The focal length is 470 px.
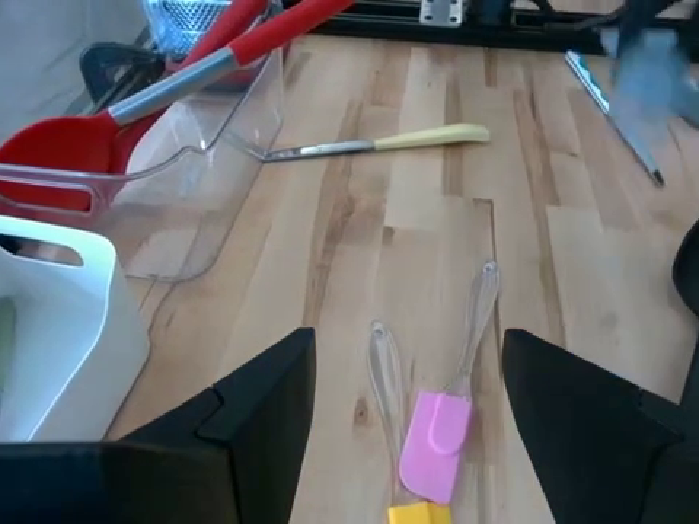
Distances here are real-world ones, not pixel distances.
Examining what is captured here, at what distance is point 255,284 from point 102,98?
0.32m

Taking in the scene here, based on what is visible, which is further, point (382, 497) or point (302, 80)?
point (302, 80)

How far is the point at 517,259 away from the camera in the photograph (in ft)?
1.15

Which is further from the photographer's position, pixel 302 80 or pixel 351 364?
pixel 302 80

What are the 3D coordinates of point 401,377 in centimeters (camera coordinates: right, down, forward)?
(3.2, 7.2, 29.1)

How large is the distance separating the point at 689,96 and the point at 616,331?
33.7cm

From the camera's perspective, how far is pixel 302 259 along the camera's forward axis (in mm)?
354

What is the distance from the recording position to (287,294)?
33.4cm

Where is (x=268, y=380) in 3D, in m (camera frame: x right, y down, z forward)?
(-0.013, 0.020, 0.078)

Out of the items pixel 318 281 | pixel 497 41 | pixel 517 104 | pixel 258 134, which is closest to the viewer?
pixel 318 281

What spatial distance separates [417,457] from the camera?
25.1 centimetres

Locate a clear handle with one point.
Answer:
[479, 304]

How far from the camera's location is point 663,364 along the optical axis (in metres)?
0.29

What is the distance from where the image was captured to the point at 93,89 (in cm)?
51.5

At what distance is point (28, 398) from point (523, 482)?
0.29m

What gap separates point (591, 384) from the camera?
74 mm

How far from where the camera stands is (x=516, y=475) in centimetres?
25.1

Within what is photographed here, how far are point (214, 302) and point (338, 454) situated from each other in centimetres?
13.7
